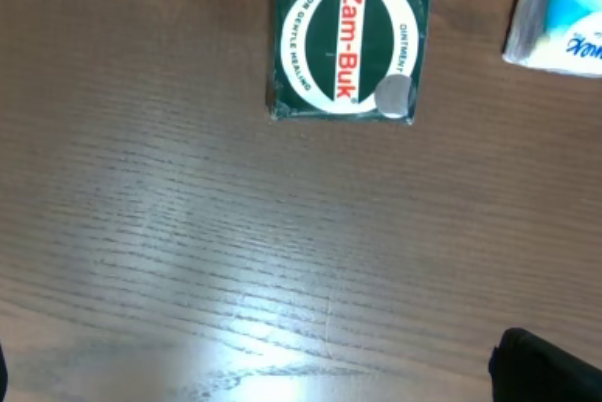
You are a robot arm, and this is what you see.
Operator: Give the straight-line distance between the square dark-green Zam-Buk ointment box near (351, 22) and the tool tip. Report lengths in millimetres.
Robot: 149
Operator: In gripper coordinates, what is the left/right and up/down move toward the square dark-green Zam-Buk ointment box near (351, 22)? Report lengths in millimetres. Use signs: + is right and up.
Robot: 44, 41
